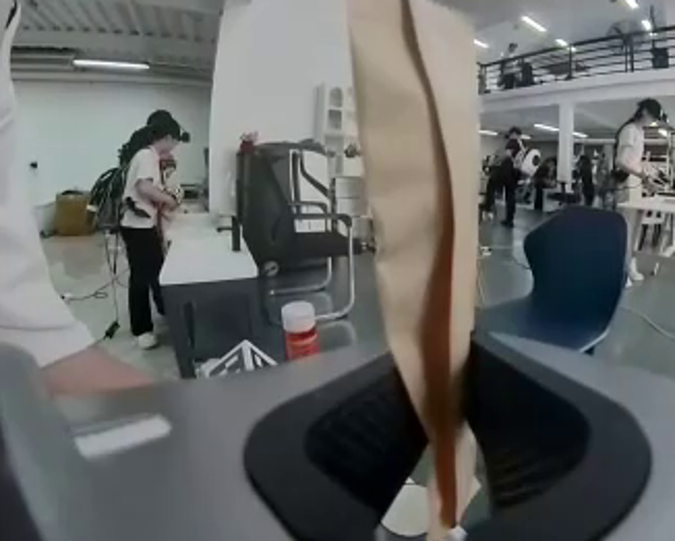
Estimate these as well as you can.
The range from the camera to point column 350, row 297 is 2.133m.
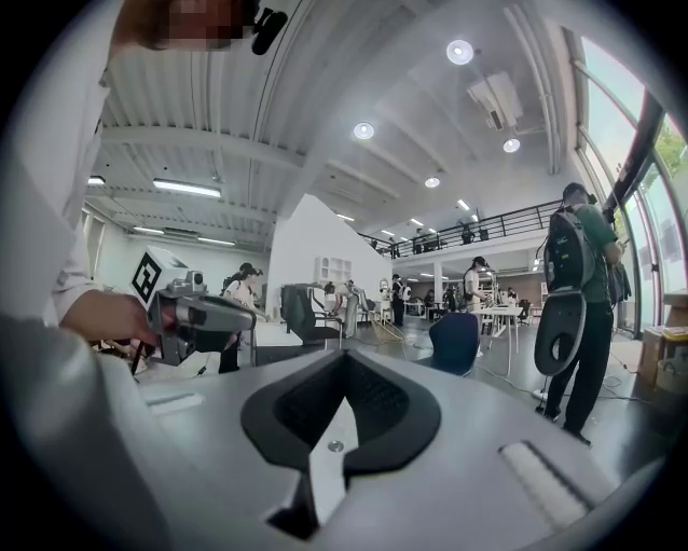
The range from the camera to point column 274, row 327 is 1.838m.
